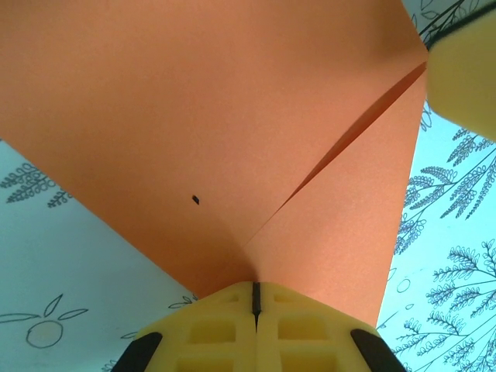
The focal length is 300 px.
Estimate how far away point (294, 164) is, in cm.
8.6
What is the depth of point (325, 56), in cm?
8.1
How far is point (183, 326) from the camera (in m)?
0.07
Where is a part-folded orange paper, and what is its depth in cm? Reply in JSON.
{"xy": [273, 110], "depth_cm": 8.0}
